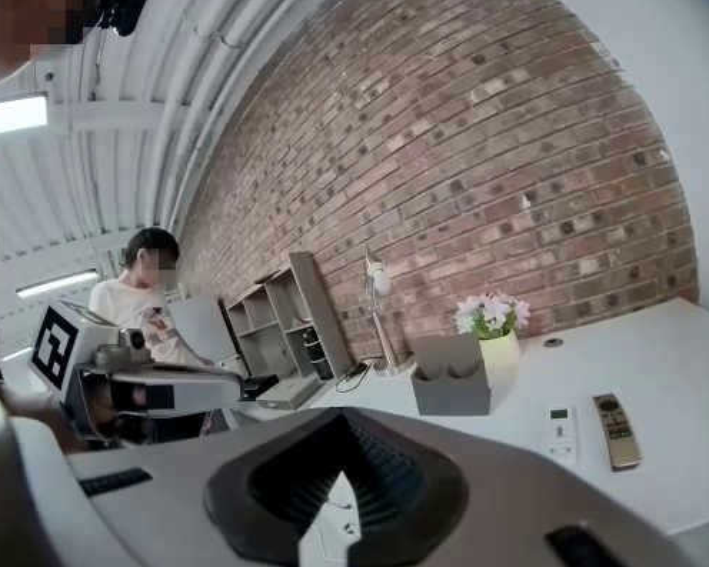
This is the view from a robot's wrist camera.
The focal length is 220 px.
Now determine: the surface at (348, 174) or the surface at (183, 406), which is farther from the camera?
Answer: the surface at (348, 174)
Depth order question: does the surface at (259, 270) come after the surface at (459, 140) going away from the camera? True or false?
Answer: true
Straight-line distance, the surface at (459, 140) to the surface at (280, 293) (centimeters)? Roughly is fine.
Answer: 103 cm
